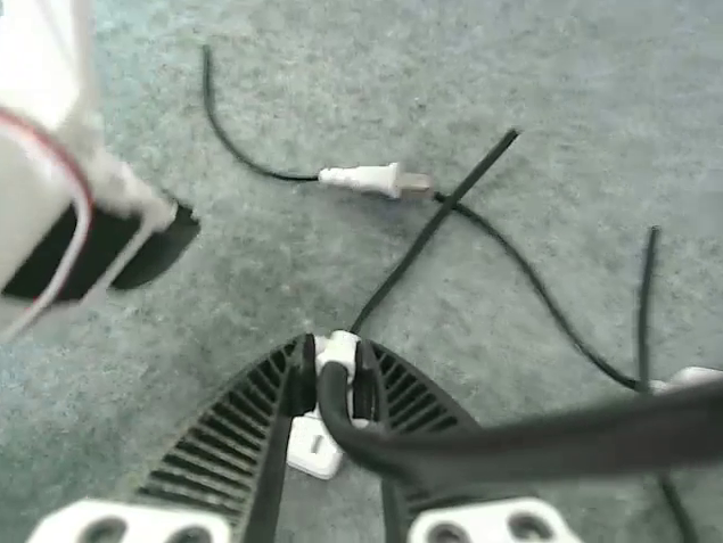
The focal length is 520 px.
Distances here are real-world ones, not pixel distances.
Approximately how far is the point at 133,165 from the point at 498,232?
0.192 metres

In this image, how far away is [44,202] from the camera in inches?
4.28

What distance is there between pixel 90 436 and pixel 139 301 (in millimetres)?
59

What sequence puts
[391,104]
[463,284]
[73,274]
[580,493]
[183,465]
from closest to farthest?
[183,465] < [73,274] < [580,493] < [463,284] < [391,104]

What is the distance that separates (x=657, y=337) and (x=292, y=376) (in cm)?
18.9

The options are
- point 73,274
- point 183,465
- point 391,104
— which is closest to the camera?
point 183,465

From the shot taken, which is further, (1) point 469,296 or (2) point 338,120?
(2) point 338,120

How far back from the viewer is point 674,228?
0.254 m

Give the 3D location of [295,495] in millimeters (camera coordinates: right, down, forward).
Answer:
(-26, 89, 206)

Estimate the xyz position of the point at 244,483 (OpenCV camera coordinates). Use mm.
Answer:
(-19, 34, 85)

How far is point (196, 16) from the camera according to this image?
0.329 metres

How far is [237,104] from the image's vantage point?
0.969 feet

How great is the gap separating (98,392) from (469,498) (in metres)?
0.189

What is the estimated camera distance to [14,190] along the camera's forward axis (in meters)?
0.106

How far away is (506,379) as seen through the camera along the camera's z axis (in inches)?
8.89

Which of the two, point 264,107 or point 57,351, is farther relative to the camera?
point 264,107

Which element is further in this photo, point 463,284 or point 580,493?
point 463,284

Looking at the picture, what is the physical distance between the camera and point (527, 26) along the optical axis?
309mm

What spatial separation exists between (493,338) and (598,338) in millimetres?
46

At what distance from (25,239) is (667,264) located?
25.5 centimetres

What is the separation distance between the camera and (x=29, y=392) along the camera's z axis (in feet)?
0.722

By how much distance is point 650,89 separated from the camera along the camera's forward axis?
0.289 m

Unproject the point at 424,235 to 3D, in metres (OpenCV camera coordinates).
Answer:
(0.031, -0.018, 0.253)
